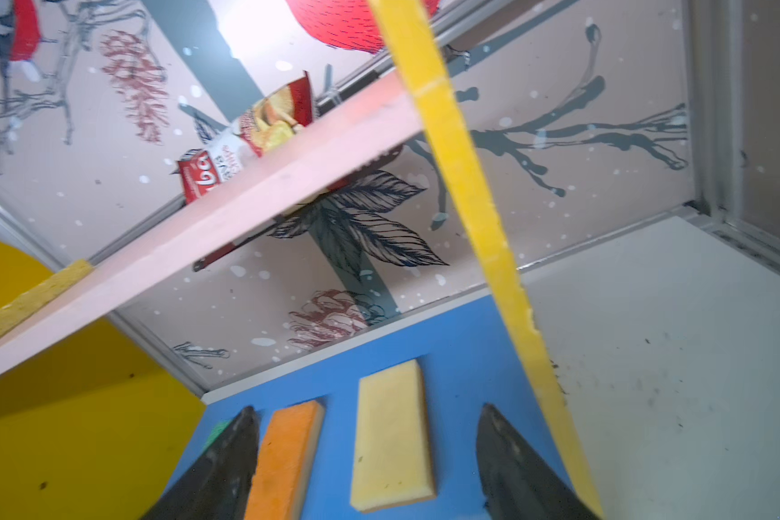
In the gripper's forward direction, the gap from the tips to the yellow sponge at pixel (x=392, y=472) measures 8.4 cm.
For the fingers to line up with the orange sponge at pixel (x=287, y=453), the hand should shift 8.5 cm to the left.
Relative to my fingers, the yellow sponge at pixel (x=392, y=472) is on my right.
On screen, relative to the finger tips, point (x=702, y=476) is lower.
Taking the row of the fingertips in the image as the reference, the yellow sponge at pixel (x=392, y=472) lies below it.
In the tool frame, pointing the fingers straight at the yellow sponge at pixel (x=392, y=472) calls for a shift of 2.1 cm to the right and 18.4 cm down.
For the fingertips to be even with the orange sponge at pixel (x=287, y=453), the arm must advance 13.5 cm.
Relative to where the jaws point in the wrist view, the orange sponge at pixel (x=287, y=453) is 24.5 cm down.
